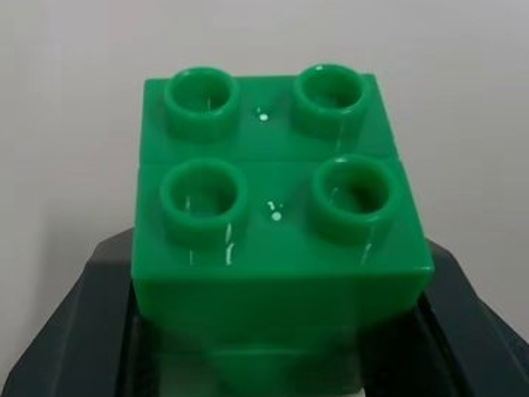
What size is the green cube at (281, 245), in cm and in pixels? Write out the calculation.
True size ≈ 4.9 cm
Endpoints: (276, 78), (286, 396)
Size in pixels = √((286 − 276)² + (396 − 78)²) = 318 px
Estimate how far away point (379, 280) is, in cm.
6.6
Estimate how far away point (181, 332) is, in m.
0.075
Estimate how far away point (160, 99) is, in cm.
8.2
